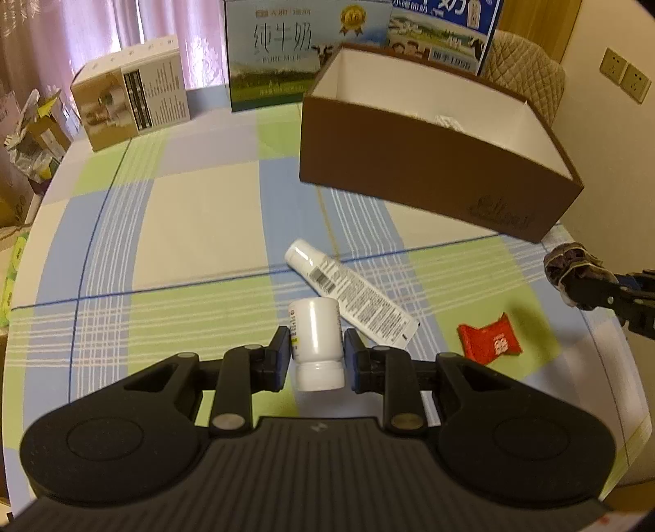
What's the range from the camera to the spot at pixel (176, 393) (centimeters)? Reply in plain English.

The distance between the lens and the spot at pixel (176, 393) is 6.9 centimeters.

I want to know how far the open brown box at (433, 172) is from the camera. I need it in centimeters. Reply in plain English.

Measured from the camera, the open brown box at (433, 172) is 30.8 centimeters away.

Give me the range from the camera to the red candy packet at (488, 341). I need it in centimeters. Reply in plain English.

The camera sees the red candy packet at (488, 341) at a depth of 24.6 centimeters.

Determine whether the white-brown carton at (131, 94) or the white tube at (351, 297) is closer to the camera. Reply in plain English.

The white-brown carton at (131, 94) and the white tube at (351, 297) differ in depth, and the closer of them is the white tube.

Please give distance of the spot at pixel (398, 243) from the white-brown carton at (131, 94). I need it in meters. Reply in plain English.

The distance separating the spot at pixel (398, 243) and the white-brown carton at (131, 94) is roughly 0.437 meters.

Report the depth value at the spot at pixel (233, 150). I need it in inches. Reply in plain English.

Along the camera's viewing axis, the spot at pixel (233, 150) is 15.6 inches out.

